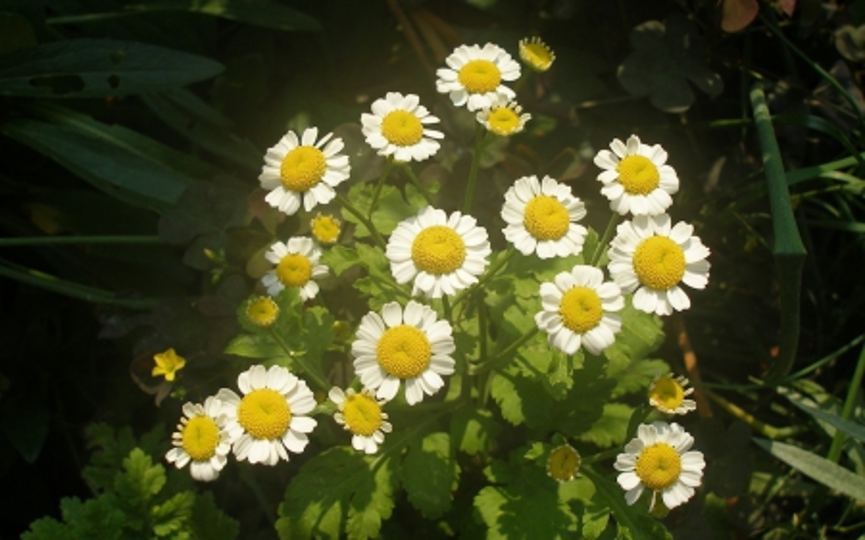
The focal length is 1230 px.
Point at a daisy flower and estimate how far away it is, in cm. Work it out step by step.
Position in the image: (658, 262)
Endpoints: (619, 225), (689, 298)
Apparent size = √((689 - 619)² + (298 - 225)²) = 101 px
True size ≈ 1.9 cm
Depth = focal length × true size / apparent size = 1230 × 1.9 / 101 = 23.1 cm
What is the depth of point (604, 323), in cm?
22.4
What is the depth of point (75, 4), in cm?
31.2
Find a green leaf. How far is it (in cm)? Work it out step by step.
Position in the image: (429, 473)
Endpoints: (429, 433), (429, 517)
Apparent size = 517 - 433 = 84 px
True size ≈ 1.7 cm
Depth = focal length × true size / apparent size = 1230 × 1.7 / 84 = 24.9 cm
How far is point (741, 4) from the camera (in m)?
0.27
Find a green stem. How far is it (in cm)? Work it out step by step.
Position in the image: (362, 220)
Endpoints: (339, 193), (385, 248)
Apparent size = √((385 - 339)² + (248 - 193)²) = 72 px
True size ≈ 1.4 cm
Depth = focal length × true size / apparent size = 1230 × 1.4 / 72 = 23.9 cm
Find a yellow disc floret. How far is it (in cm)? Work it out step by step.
Position in the image: (404, 352)
Endpoints: (377, 346), (431, 356)
Apparent size = √((431 - 377)² + (356 - 346)²) = 55 px
True size ≈ 1.0 cm
Depth = focal length × true size / apparent size = 1230 × 1.0 / 55 = 22.4 cm
